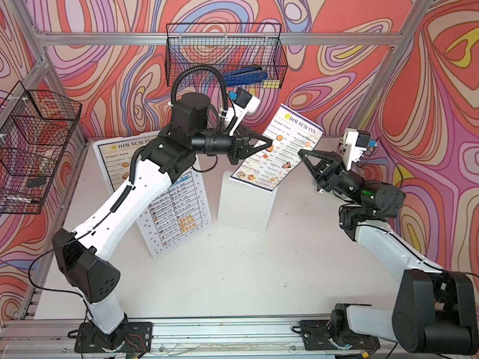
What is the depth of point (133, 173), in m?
0.488
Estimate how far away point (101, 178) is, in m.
0.874
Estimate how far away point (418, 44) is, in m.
0.867
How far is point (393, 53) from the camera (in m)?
0.943
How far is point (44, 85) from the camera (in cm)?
99.0
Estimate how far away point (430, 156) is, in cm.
81.4
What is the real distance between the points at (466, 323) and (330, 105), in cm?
88.7
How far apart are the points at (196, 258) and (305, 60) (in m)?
0.791
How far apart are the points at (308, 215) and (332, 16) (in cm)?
66.3
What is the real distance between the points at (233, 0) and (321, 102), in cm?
53.7
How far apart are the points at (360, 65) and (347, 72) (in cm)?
4.4
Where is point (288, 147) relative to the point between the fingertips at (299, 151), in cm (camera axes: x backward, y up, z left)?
1.9, 0.8, 3.4
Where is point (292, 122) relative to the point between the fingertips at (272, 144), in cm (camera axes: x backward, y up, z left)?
0.0, 4.9, -4.4
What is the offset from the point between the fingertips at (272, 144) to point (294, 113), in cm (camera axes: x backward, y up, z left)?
0.6, 6.6, -4.6
